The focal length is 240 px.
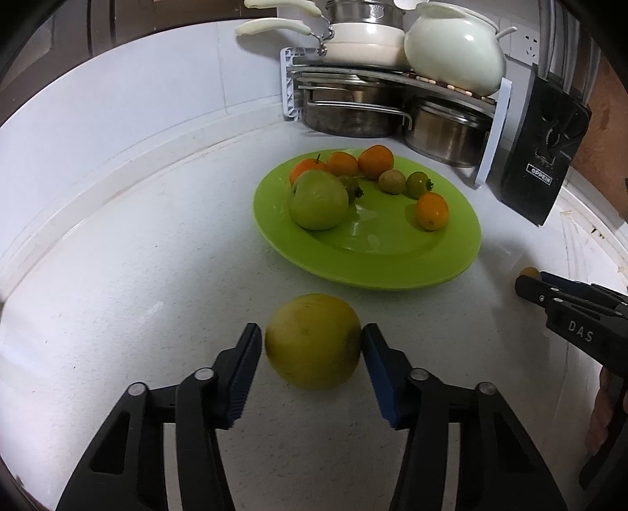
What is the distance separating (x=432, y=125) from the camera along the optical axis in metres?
0.291

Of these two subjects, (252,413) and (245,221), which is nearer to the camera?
(252,413)

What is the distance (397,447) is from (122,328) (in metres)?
0.209

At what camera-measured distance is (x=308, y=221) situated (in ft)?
0.598

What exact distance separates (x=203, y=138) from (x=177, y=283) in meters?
0.313

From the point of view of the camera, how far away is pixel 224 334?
148 millimetres

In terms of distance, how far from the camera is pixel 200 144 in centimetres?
35.7

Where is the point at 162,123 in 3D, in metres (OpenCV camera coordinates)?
(-0.248, -0.239, 0.293)

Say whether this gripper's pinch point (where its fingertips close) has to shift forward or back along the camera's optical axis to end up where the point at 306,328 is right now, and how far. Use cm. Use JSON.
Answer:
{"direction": "back", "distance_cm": 2.9}

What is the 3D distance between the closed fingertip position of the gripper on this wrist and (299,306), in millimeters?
27

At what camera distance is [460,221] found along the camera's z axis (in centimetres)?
19.9

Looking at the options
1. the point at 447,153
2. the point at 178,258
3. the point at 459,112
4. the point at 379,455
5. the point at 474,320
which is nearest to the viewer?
the point at 379,455

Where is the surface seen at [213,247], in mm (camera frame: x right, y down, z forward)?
(-87, -17, 201)

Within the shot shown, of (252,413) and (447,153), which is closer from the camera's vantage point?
(252,413)

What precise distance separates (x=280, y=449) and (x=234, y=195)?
24.5cm

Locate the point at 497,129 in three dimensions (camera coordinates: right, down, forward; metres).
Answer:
(0.225, -0.166, 0.190)

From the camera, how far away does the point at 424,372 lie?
7.3cm

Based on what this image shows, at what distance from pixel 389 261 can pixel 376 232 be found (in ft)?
0.126

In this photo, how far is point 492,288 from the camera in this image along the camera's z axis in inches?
6.51

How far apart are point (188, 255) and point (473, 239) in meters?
0.253

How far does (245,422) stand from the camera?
111mm

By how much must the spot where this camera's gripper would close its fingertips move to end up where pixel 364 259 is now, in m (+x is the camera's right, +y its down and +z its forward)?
(0.039, -0.040, 0.042)

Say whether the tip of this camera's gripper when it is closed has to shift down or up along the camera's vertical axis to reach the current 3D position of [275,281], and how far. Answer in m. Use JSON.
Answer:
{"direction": "up", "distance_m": 0.024}

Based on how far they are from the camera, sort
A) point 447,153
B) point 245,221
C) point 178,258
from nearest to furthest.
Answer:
point 178,258 < point 245,221 < point 447,153

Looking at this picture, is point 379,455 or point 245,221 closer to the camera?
point 379,455

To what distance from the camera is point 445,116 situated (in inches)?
10.33

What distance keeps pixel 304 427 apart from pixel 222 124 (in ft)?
1.502
